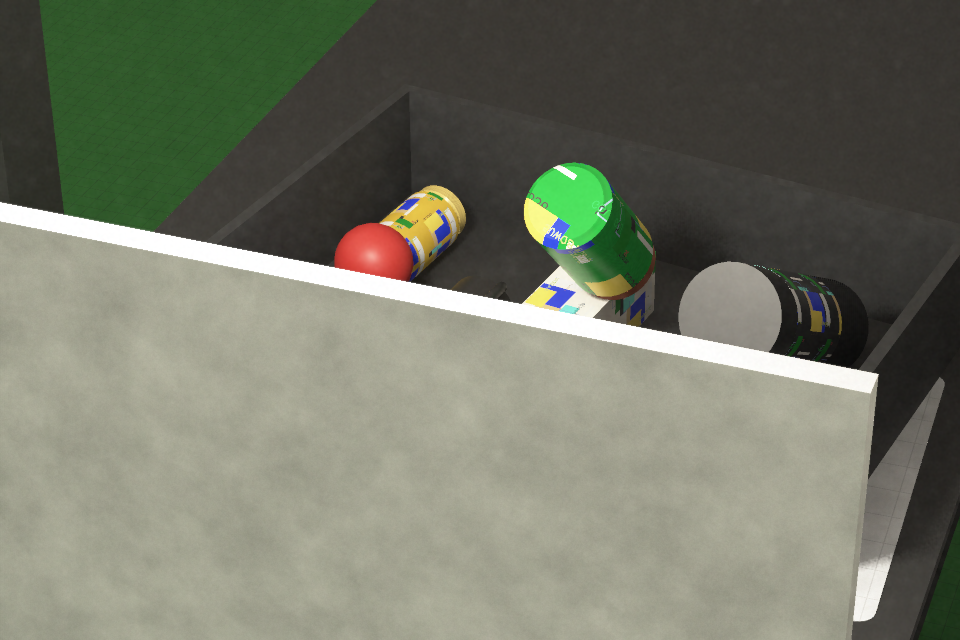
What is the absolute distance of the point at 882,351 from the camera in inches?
76.84

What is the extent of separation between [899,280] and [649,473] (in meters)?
0.87

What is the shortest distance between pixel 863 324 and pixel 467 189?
0.49 metres

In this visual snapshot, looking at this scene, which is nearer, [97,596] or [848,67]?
[97,596]

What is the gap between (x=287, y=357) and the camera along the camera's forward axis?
1.42m

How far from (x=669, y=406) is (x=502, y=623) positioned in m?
0.21

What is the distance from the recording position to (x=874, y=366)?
1.93 m

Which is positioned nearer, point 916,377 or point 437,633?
point 437,633

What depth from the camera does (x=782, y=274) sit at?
1.93 metres

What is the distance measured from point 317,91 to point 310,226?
405 millimetres

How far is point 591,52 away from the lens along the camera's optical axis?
2.69m

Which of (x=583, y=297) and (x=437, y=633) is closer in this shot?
(x=437, y=633)

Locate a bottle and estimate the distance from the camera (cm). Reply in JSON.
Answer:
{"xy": [775, 313], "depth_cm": 187.4}

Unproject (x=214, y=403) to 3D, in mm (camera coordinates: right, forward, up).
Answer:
(-165, 1460, -52)

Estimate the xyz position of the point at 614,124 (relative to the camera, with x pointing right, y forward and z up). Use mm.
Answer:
(145, 2547, 211)

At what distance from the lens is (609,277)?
2.06m

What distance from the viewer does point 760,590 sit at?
1.38 metres

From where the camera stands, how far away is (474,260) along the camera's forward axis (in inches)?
90.68
